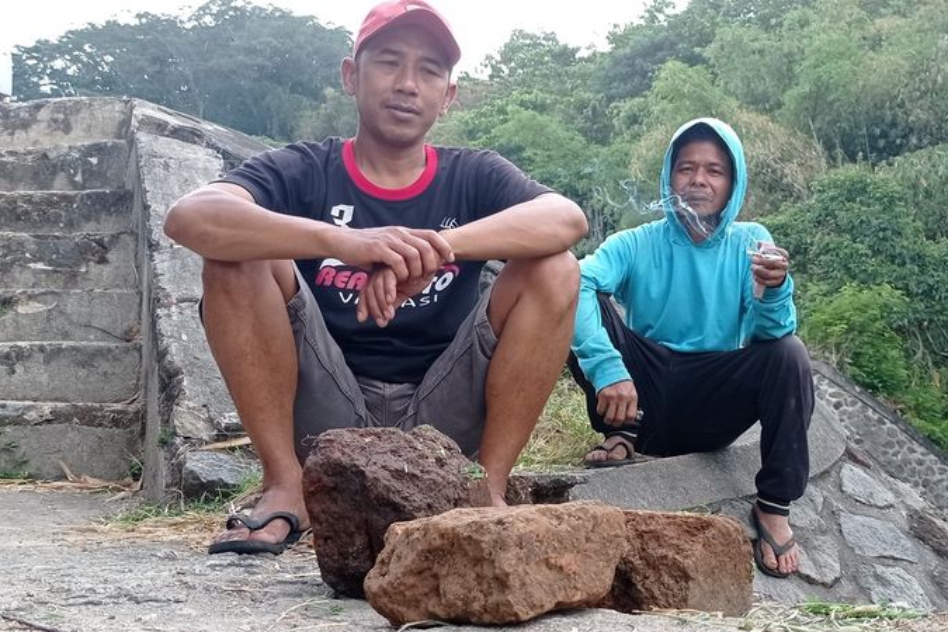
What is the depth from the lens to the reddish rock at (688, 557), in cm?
249.2
